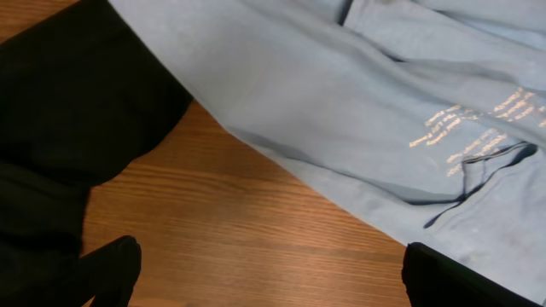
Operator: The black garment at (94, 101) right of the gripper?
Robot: no
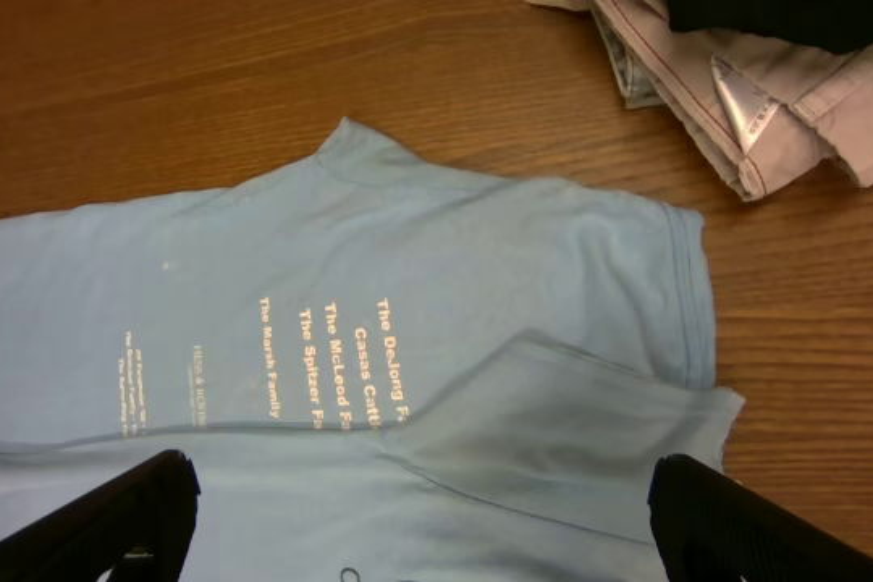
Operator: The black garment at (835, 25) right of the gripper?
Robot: yes
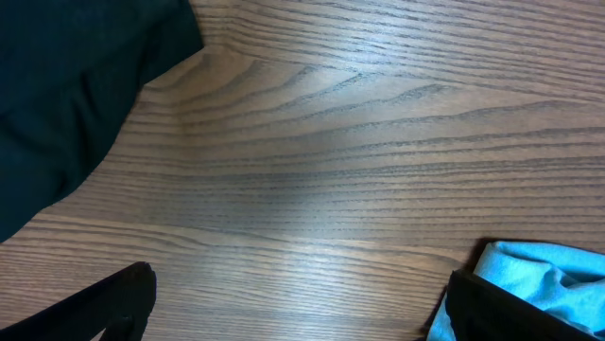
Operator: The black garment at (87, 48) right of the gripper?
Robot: no
